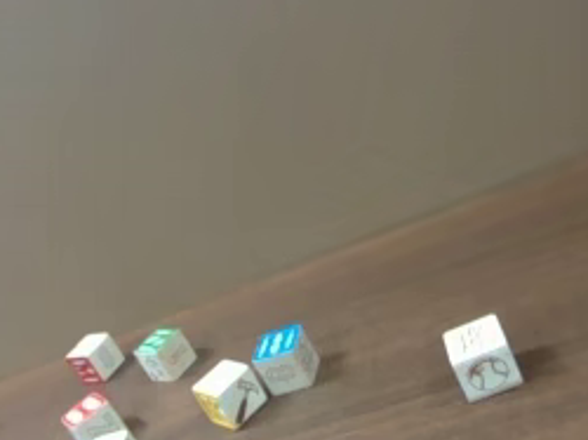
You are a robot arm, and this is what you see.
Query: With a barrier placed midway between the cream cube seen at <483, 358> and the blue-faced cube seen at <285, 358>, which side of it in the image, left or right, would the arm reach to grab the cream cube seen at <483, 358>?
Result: Right.
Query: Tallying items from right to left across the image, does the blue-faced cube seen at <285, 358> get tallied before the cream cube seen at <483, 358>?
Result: No.
